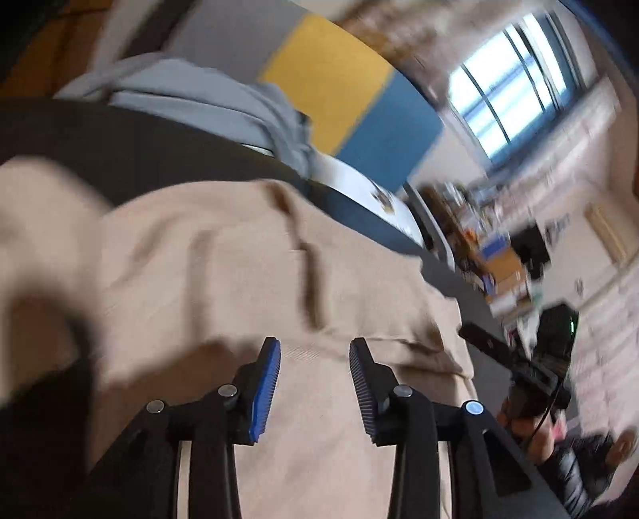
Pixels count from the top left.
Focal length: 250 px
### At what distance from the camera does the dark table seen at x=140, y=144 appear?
0.199 m

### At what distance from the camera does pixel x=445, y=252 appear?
0.788 m

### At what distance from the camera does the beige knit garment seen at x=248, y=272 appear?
0.190 m

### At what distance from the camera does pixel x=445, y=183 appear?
1.274 m

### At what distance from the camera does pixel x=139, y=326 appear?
0.121 m

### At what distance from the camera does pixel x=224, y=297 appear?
0.165 m

